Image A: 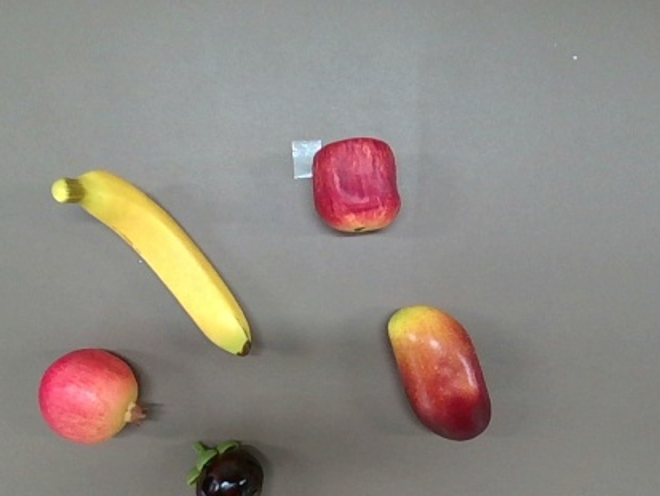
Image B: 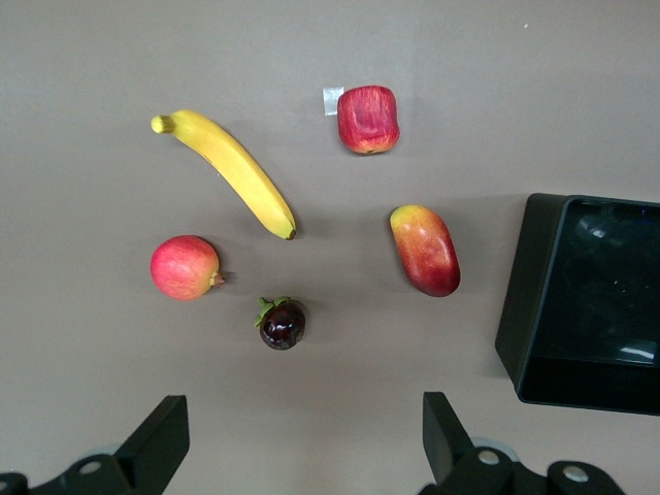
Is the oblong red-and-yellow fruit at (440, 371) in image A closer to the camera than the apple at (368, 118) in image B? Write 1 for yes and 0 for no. 0
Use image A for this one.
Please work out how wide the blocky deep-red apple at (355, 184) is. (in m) 0.064 m
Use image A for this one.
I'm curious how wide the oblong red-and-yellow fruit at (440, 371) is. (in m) 0.064 m
